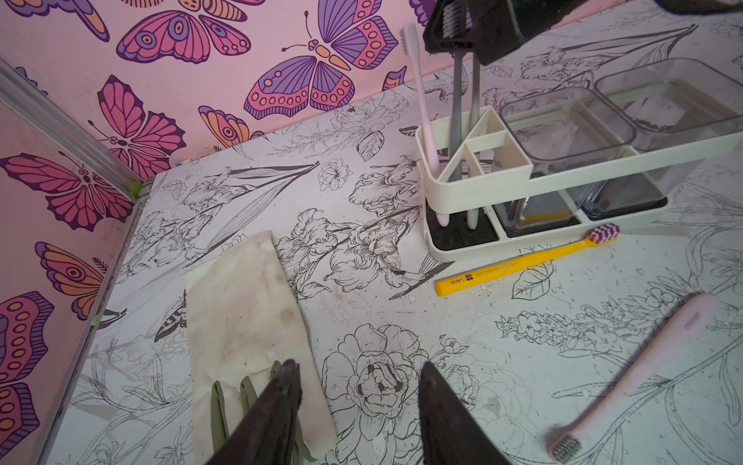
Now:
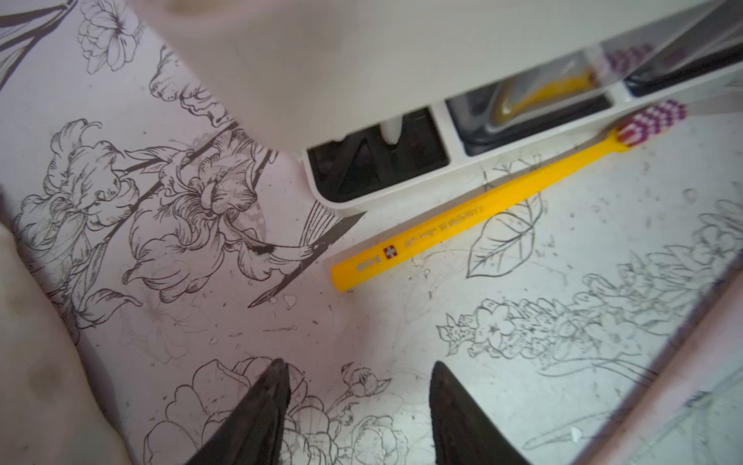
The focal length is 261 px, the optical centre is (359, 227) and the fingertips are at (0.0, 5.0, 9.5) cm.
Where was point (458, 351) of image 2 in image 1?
[508, 336]
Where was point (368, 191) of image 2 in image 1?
[458, 247]
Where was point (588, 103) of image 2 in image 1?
[568, 220]
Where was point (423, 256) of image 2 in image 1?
[486, 285]
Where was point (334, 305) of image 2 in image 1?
[436, 303]
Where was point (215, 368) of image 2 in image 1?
[368, 328]
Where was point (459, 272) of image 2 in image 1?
[507, 295]
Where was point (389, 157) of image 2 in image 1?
[469, 236]
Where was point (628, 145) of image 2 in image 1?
[596, 242]
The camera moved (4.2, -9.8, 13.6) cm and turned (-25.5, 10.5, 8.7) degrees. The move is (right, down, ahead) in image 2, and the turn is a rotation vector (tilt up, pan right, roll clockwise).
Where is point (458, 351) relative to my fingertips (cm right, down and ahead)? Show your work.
Same point in image 1: (508, 336)
Lens distortion: small
Without the rotation = (508, 336) rotated by (25.5, -10.5, -8.7) degrees = (447, 194)
Shift in y = 194 - 351 = -157 px
Pixels from centre = 194 - 227 = -33 px
Depth = (focal length · move down - pixels from centre · move ahead) / shift = (261 · (-9.8) - (-33) · 13.6) / (-157) = (-2557.8 - (-448.8)) / (-157) = -2109 / (-157) = 13.4 cm
Right of the camera ≈ 5.1 cm
Down from the camera ≈ 6.0 cm
From the fingertips = (right, down, depth) - fingertips = (5.1, 6.0, 13.4) - (0.0, 5.0, 9.5) = (5.1, 1.0, 3.9) cm
Would closing now pinch that exact spot? no
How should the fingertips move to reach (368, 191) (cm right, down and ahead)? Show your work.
Same point in image 1: (458, 247)
Lens distortion: small, but non-square pixels can throw off triangulation
Depth by eye ≈ 13.1 cm
Right of the camera = (x - centre x) · depth / focal length = (368 - 359) · 13.1 / 261 = 0.5 cm
Down from the camera = (y - centre y) · depth / focal length = (191 - 227) · 13.1 / 261 = -1.8 cm
From the fingertips = (right, down, depth) - fingertips = (0.5, -1.8, 13.1) - (0.0, 5.0, 9.5) = (0.5, -6.8, 3.6) cm
Would closing now pinch that exact spot? no
